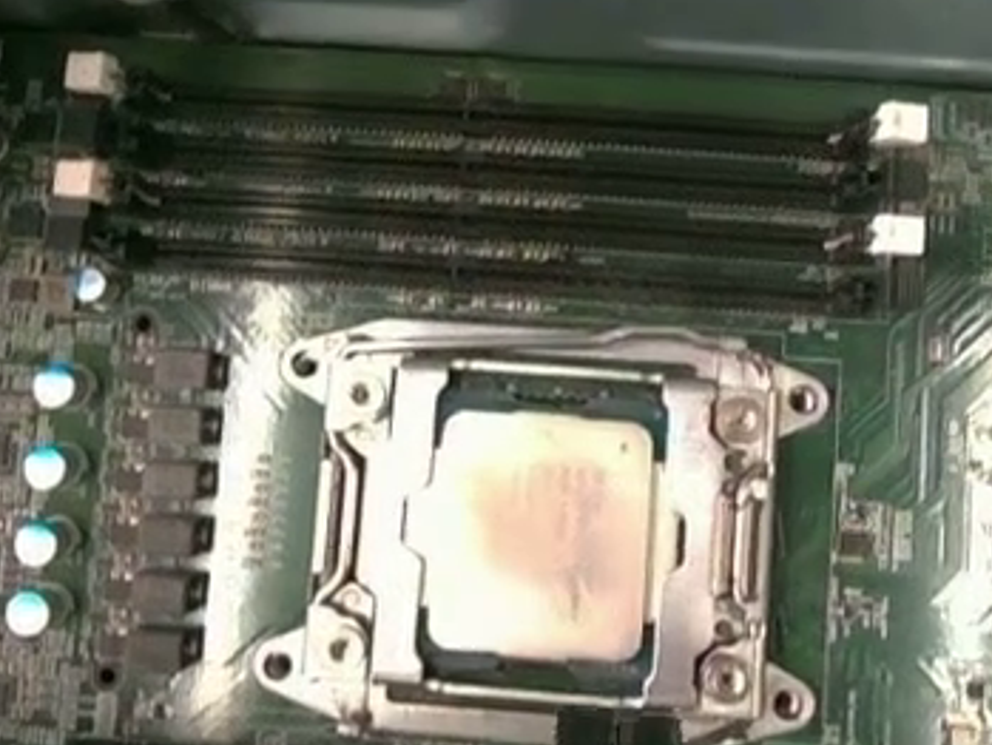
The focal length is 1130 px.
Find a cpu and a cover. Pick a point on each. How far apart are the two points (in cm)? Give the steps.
Cpu: pixel (538, 536), depth ≈ 20.2 cm
Cover: pixel (376, 550), depth ≈ 20.4 cm
Gap in the image plane ≈ 2.9 cm
Depth gap = 20.4 − 20.2 = 0.2 cm
Total distance = √(gap in the image plane² + depth gap²) = √(2.9² + 0.2²) = 2.9 cm
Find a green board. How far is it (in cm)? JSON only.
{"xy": [979, 550], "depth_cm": 20.9}
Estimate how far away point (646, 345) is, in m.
0.212
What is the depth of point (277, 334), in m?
0.215
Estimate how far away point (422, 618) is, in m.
0.202
